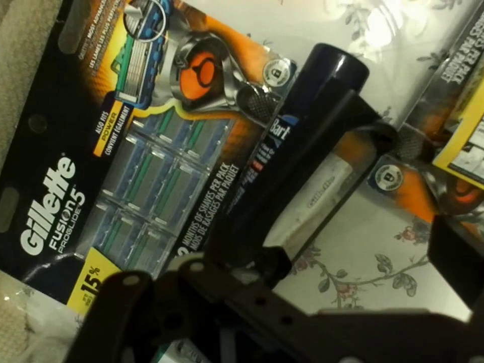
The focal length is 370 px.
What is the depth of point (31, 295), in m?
0.271
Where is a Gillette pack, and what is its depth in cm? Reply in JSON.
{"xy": [159, 88], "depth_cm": 20.6}
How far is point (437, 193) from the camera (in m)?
0.200
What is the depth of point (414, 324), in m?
0.092
